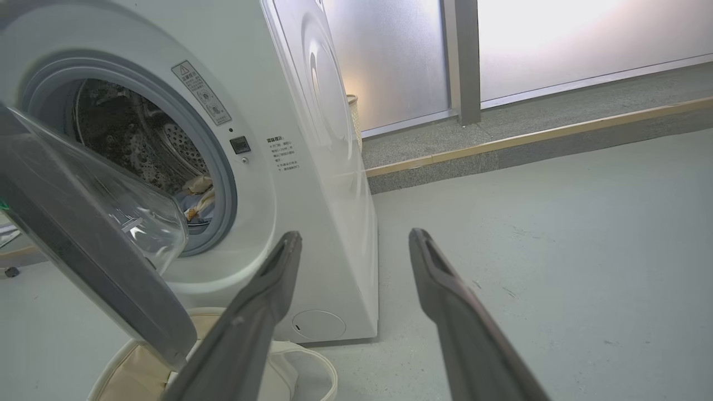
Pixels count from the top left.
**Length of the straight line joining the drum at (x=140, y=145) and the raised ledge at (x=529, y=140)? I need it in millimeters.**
Best guess: 1280 mm.

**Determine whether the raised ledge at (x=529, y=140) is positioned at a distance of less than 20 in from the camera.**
No.

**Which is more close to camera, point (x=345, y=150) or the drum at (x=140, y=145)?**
Point (x=345, y=150), I think.

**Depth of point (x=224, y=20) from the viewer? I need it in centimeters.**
Looks like 29.9 cm.

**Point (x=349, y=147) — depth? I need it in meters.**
Approximately 0.648 m.

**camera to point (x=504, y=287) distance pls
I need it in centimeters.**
Close to 64.4 cm.

